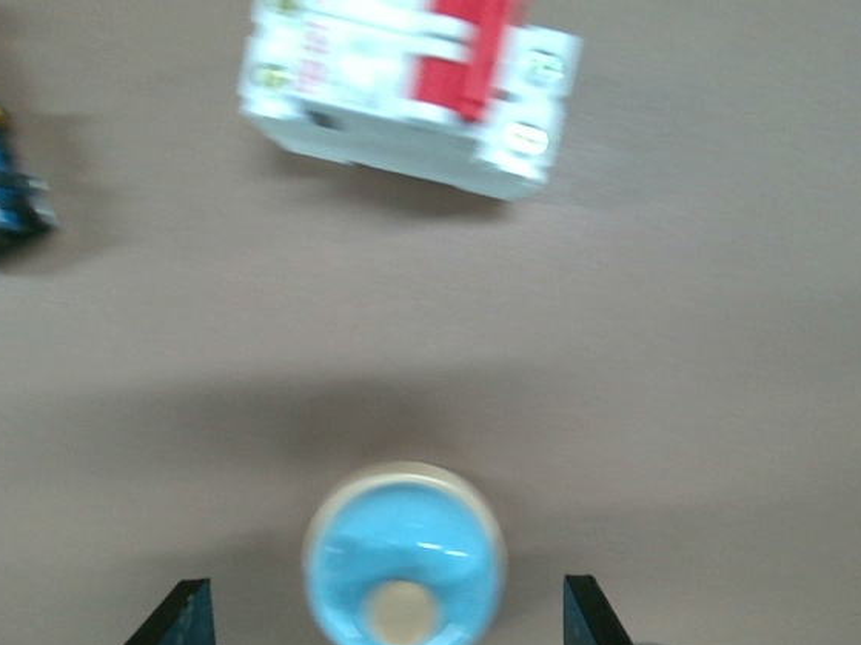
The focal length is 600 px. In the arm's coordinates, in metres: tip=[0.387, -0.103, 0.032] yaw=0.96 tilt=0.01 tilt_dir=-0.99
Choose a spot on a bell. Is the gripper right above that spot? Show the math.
Bell: pixel (402, 581)
Where the gripper would land: (388, 587)
Error right in the picture ~ 0.004 m
Error up in the picture ~ 0.001 m
Picture right, in the arm's axes = (cos(yaw), sin(yaw)) = (cos(0.96), sin(0.96)) = (0.574, 0.819)
Picture up, in the arm's axes = (-sin(yaw), cos(yaw)) = (-0.819, 0.574)
Move = error right * picture right + error up * picture up = 0.004 * (0.574, 0.819) + 0.001 * (-0.819, 0.574) = (0.001, 0.004) m
New position = tip + move = (0.387, -0.103) + (0.001, 0.004) = (0.388, -0.099) m
Length of the move = sqrt(0.001**2 + 0.004**2) = 0.004 m
Lined up (within 0.02 m)? 0.004 < 0.02, so yes
